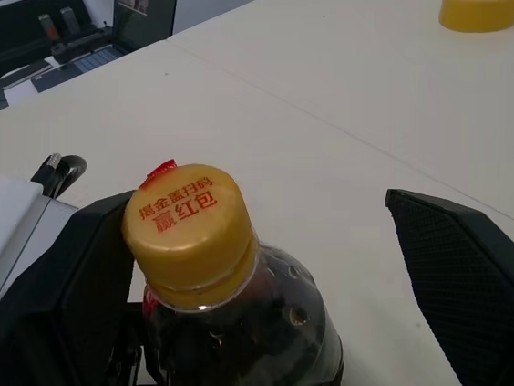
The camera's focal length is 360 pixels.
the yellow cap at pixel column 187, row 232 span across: 2.7 centimeters
